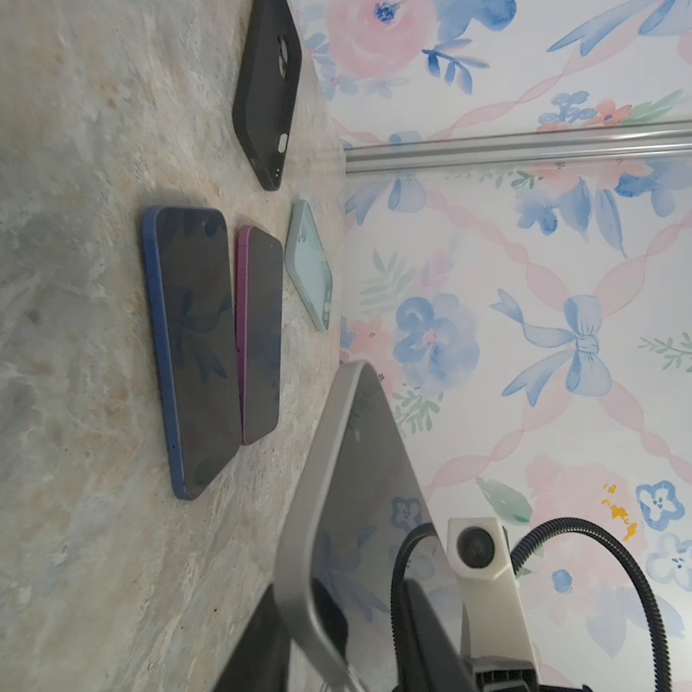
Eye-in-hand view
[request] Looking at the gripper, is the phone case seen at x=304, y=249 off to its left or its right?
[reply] left
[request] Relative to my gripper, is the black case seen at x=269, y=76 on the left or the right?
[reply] left
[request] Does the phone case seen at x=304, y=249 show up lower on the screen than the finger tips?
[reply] no
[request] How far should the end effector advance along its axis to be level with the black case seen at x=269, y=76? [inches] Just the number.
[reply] 13.1
